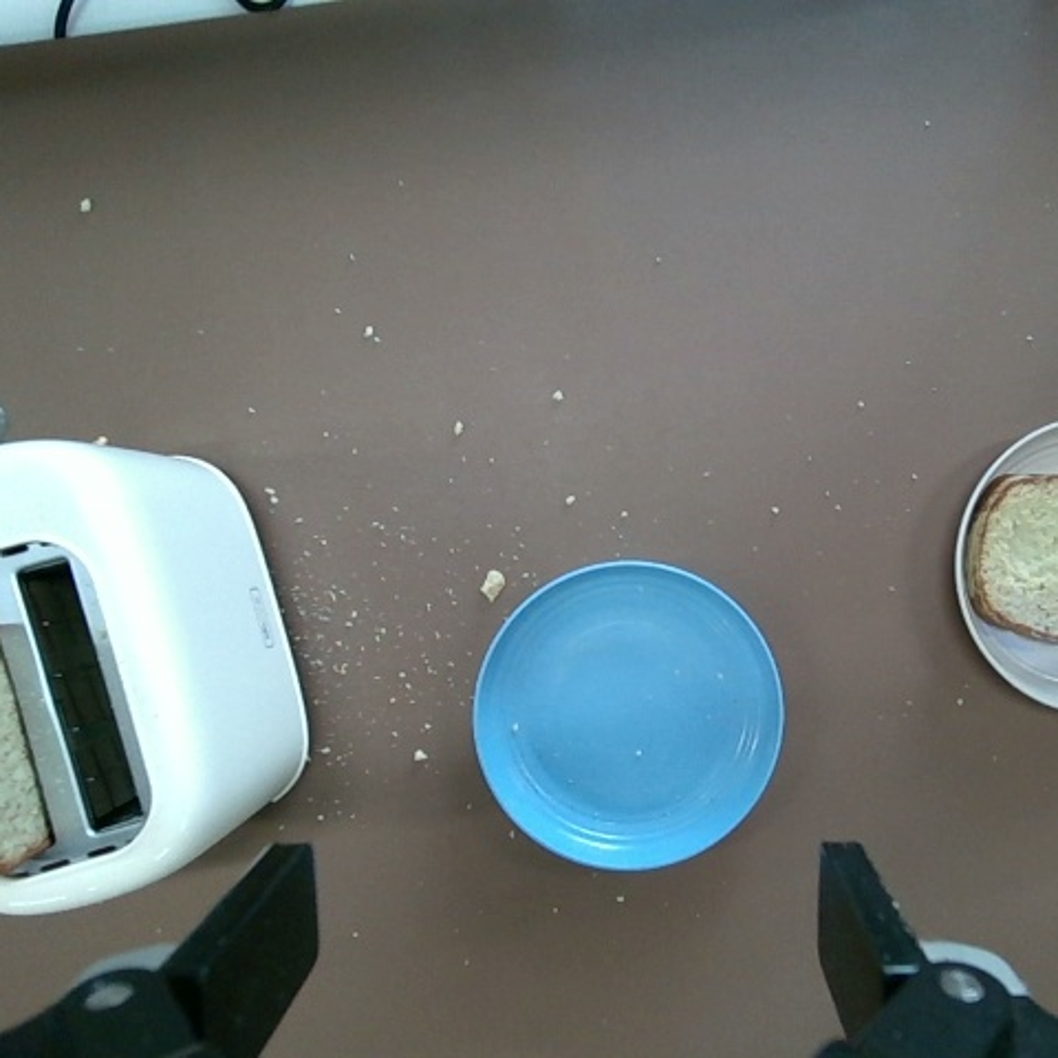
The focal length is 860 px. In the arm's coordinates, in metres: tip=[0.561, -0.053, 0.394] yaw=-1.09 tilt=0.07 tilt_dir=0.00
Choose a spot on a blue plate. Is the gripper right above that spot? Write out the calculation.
Blue plate: at (629, 695)
Spot straight below the gripper: (590, 620)
Offset right in the image ≈ 0.024 m
Offset up in the image ≈ -0.051 m
Image right, in the arm's axes = (cos(yaw), sin(yaw)) = (cos(-1.09), sin(-1.09)) = (0.462, -0.887)
Image up, in the arm's axes = (-sin(yaw), cos(yaw)) = (0.887, 0.462)
Move = offset right × image right + offset up × image up = 0.024 × (0.462, -0.887) + (-0.051) × (0.887, 0.462) = (-0.034, -0.045) m
Target = tip + move = (0.561, -0.053) + (-0.034, -0.045) = (0.527, -0.098) m
Distance to move = √((-0.034)² + (-0.045)²) = 0.056 m
Lined up (within 0.02 m)? 0.056 ≥ 0.02, so no
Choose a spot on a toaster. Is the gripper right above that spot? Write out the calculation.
Toaster: at (115, 571)
Spot straight below the gripper: (590, 620)
Offset right in the image ≈ -0.218 m
Offset up in the image ≈ 0.046 m
Image right, in the arm's axes = (cos(yaw), sin(yaw)) = (cos(-1.09), sin(-1.09)) = (0.462, -0.887)
Image up, in the arm's axes = (-sin(yaw), cos(yaw)) = (0.887, 0.462)
Move = offset right × image right + offset up × image up = -0.218 × (0.462, -0.887) + 0.046 × (0.887, 0.462) = (-0.060, 0.215) m
Target = tip + move = (0.561, -0.053) + (-0.060, 0.215) = (0.501, 0.162) m
Distance to move = √((-0.060)² + 0.215²) = 0.223 m
Lined up (within 0.02 m)? 0.223 ≥ 0.02, so no
